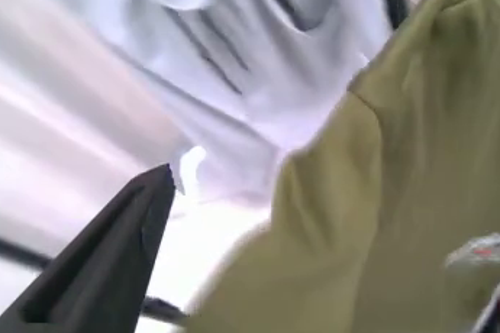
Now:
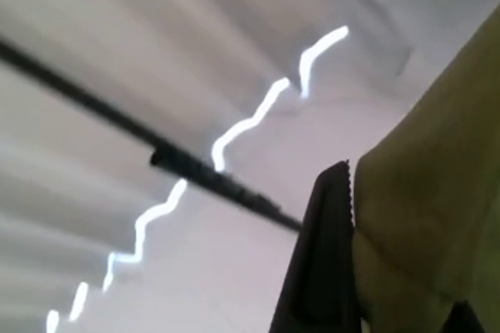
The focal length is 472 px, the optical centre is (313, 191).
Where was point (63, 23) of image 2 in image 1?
out of view
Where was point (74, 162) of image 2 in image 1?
out of view
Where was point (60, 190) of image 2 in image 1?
out of view
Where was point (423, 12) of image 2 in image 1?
[278, 118]
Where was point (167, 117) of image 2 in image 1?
[47, 239]
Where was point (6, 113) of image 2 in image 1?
out of view
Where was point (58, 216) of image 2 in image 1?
out of view
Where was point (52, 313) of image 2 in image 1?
out of view
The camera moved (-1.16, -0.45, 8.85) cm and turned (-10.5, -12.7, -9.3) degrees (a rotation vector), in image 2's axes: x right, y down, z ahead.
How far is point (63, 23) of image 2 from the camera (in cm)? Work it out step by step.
Same point in image 1: out of view, so can't triangulate
Depth by eye ≈ 107.3 cm
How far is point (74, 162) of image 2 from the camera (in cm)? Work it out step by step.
Same point in image 1: out of view, so can't triangulate
Depth by eye ≈ 132.5 cm
